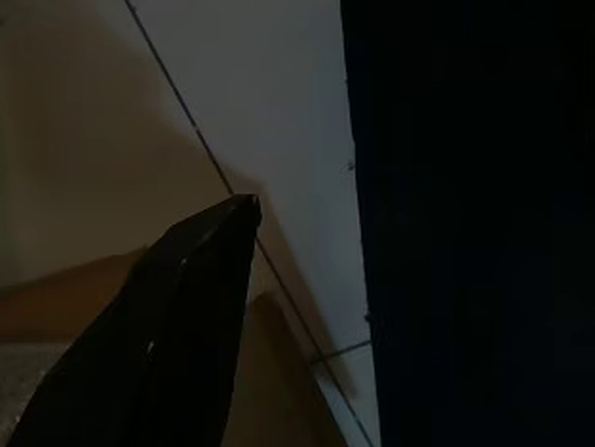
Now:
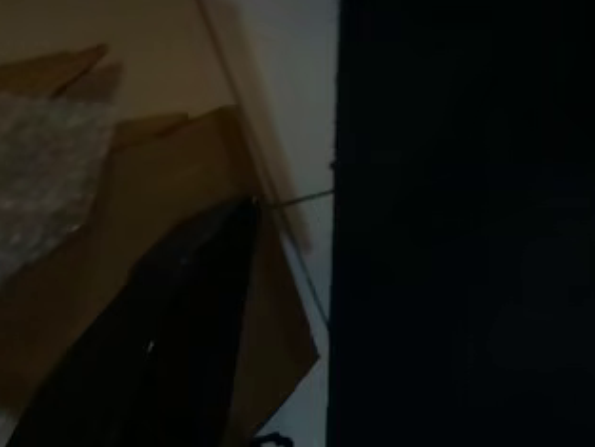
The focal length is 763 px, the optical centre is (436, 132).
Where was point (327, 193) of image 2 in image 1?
[366, 343]
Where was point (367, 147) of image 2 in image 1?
[399, 301]
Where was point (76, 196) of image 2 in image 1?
hidden
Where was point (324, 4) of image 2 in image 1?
[343, 179]
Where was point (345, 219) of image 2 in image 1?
[386, 366]
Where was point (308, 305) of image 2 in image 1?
[361, 444]
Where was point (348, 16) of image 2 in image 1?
[368, 188]
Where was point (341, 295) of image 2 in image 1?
[390, 434]
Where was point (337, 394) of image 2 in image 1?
out of view
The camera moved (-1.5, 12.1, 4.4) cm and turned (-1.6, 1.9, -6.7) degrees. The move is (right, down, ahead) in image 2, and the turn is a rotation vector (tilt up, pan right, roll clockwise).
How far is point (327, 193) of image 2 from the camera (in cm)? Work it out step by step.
Same point in image 1: (366, 343)
Lens distortion: small
With the camera's turn undone = (366, 343) rotated by (1.6, -1.9, 6.7) degrees = (318, 310)
Disparity in y = 310 - 193 = 117 px
Pixels from centre = 310 - 132 = 178 px
Depth = (focal length * move down - pixels from centre * move ahead) / disparity = (763 * 12.1 - 178 * 4.4) / 117 = (9232.3 - 783.2) / 117 = 8449.1 / 117 = 72.2 cm
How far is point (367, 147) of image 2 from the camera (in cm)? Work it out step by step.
Same point in image 1: (399, 301)
Lens distortion: small
With the camera's turn undone = (399, 301) rotated by (1.6, -1.9, 6.7) degrees = (356, 272)
Disparity in y = 272 - 147 = 125 px
Pixels from centre = 272 - 132 = 140 px
Depth = (focal length * move down - pixels from centre * move ahead) / disparity = (763 * 12.1 - 140 * 4.4) / 125 = (9232.3 - 616) / 125 = 8616.3 / 125 = 68.9 cm
